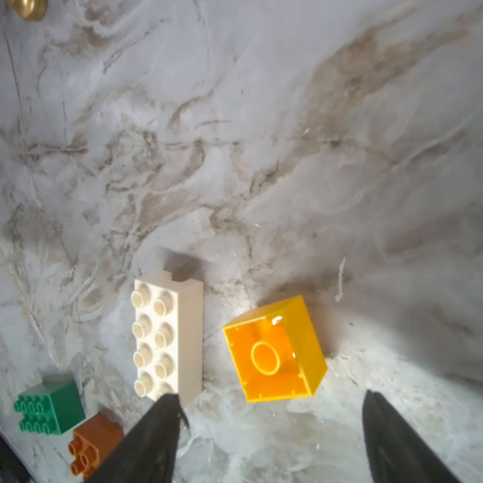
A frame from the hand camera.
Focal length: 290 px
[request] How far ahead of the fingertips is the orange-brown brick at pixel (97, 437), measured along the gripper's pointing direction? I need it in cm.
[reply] Approx. 6.5 cm.
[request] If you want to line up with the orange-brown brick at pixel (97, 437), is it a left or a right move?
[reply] Left.
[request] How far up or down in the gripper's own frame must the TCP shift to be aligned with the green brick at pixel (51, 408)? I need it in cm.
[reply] Down by 12.2 cm.
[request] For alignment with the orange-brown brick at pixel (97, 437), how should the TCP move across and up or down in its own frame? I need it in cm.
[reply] Left by 12.8 cm, down by 12.2 cm.
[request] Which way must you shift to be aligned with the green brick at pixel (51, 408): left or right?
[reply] Left.
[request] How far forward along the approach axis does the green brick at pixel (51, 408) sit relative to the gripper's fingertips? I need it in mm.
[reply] Approx. 85 mm.
